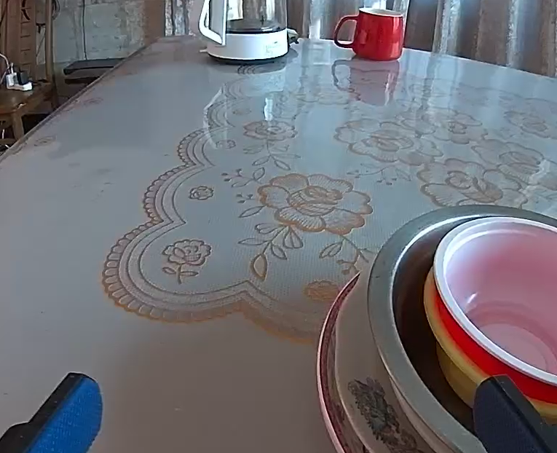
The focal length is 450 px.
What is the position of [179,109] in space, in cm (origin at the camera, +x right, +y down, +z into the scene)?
(-11.9, -14.1, 51.7)

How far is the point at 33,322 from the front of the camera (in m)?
0.244

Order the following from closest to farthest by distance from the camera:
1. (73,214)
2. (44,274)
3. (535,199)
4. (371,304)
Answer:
1. (371,304)
2. (44,274)
3. (73,214)
4. (535,199)

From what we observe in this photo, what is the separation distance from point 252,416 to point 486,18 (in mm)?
1909

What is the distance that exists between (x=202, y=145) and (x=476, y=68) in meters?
0.595

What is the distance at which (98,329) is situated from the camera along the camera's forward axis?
0.244 metres

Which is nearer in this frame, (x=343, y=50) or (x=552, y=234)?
(x=552, y=234)

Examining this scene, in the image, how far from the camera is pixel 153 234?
318 mm

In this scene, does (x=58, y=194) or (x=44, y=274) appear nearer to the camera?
(x=44, y=274)

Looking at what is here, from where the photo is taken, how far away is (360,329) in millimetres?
200

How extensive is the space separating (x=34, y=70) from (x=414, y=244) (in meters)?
2.332

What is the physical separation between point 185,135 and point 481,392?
0.412 m

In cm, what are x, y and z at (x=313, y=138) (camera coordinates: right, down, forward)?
(3.6, -9.2, 45.8)

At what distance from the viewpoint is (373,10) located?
71.8cm

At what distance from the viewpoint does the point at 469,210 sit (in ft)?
0.766

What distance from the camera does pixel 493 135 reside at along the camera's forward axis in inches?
19.73

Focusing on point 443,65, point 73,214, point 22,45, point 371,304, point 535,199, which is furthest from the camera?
point 22,45

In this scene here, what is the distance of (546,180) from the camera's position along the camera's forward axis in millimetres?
413

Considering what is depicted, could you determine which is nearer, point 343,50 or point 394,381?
point 394,381

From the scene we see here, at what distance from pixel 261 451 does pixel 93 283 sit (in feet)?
0.514

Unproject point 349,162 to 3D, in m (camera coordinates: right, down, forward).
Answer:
(0.067, -0.061, 0.418)

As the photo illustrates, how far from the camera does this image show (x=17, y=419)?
0.190 metres

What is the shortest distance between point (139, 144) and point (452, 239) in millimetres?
338
